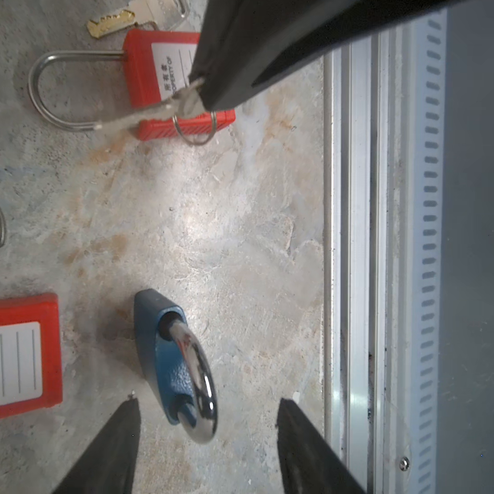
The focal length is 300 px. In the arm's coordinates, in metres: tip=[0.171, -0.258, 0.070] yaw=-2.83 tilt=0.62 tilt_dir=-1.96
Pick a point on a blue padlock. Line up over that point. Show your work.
Blue padlock: at (171, 361)
Where the gripper would land: (205, 414)
Gap right in the image ≈ -0.002 m
Gap up in the image ≈ 0.006 m
Image right, in the arm's axes = (cos(yaw), sin(yaw)) = (cos(-2.83), sin(-2.83)) = (-0.952, -0.307)
Image up, in the arm's axes = (-sin(yaw), cos(yaw)) = (0.307, -0.952)
Move = gap right × image right + gap up × image up = -0.002 × (-0.952, -0.307) + 0.006 × (0.307, -0.952) = (0.004, -0.005) m
New position = tip + move = (0.171, -0.258) + (0.004, -0.005) = (0.175, -0.263) m
Distance to move = √(0.004² + (-0.005)²) = 0.006 m
Already lined up (within 0.02 m)? 0.006 < 0.02, so yes
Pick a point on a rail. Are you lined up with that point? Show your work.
Rail: at (357, 236)
Where the gripper would land: (205, 414)
Gap right in the image ≈ 0.149 m
Gap up in the image ≈ 0.053 m
Image right, in the arm's axes = (cos(yaw), sin(yaw)) = (cos(-2.83), sin(-2.83)) = (-0.952, -0.307)
Image up, in the arm's axes = (-sin(yaw), cos(yaw)) = (0.307, -0.952)
Move = gap right × image right + gap up × image up = 0.149 × (-0.952, -0.307) + 0.053 × (0.307, -0.952) = (-0.126, -0.096) m
New position = tip + move = (0.171, -0.258) + (-0.126, -0.096) = (0.045, -0.354) m
Distance to move = √((-0.126)² + (-0.096)²) = 0.158 m
Lined up (within 0.02 m)? 0.158 ≥ 0.02, so no
